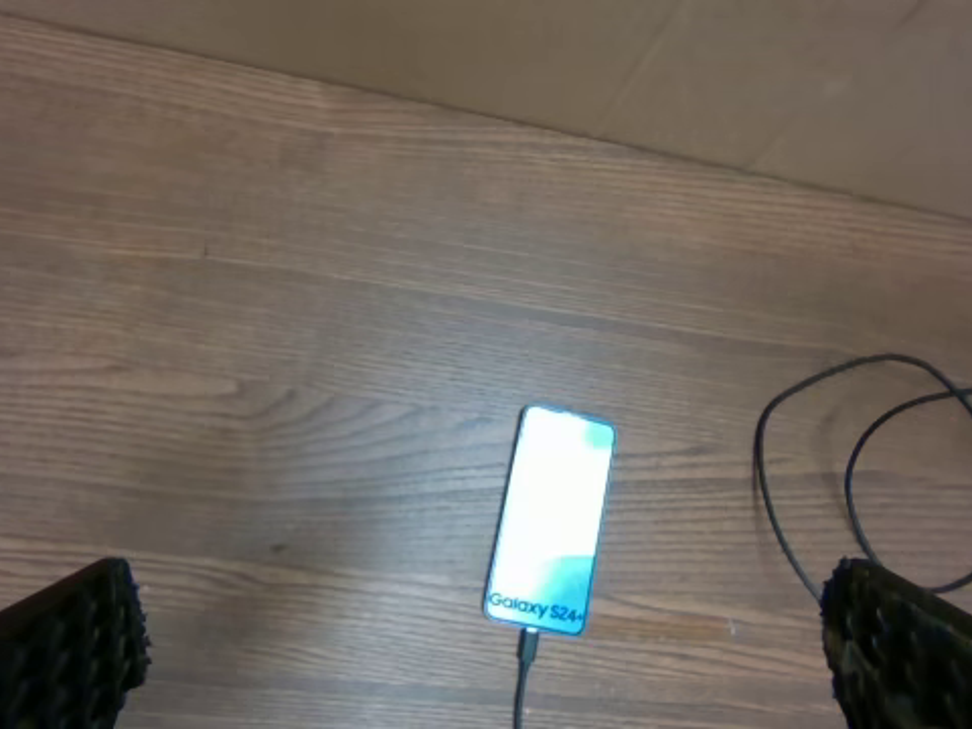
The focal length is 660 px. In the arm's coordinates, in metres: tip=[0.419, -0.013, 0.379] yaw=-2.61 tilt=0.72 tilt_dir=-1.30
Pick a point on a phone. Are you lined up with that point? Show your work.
Phone: at (549, 521)
Where the gripper would land, going straight down: (340, 539)
Error right in the image ≈ 0.150 m
Error up in the image ≈ 0.014 m
Image right, in the arm's axes = (cos(yaw), sin(yaw)) = (cos(-2.61), sin(-2.61)) = (-0.862, -0.507)
Image up, in the arm's axes = (-sin(yaw), cos(yaw)) = (0.507, -0.862)
Move = error right · image right + error up · image up = 0.150 · (-0.862, -0.507) + 0.014 · (0.507, -0.862) = (-0.122, -0.088) m
Goal = tip + move = (0.419, -0.013) + (-0.122, -0.088) = (0.297, -0.101) m
Length of the move = √((-0.122)² + (-0.088)²) = 0.150 m
Lined up (within 0.02 m)? 0.150 ≥ 0.02, so no
